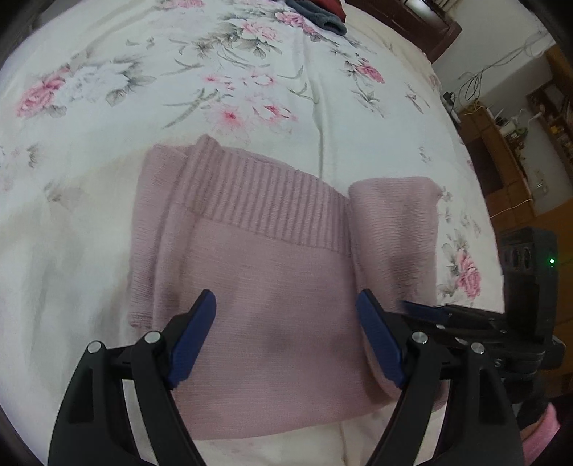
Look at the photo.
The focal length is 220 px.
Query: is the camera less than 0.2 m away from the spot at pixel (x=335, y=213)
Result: No.
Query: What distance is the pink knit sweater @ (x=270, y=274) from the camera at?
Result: 0.196 m.
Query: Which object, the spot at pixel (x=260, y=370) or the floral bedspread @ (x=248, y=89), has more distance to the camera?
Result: The floral bedspread @ (x=248, y=89).
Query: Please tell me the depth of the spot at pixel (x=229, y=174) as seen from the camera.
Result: 0.208 m.
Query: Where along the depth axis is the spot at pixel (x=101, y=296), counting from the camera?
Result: 0.122 m.
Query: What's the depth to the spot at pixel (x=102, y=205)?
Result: 0.141 m.
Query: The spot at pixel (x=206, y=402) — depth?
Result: 0.130 m.
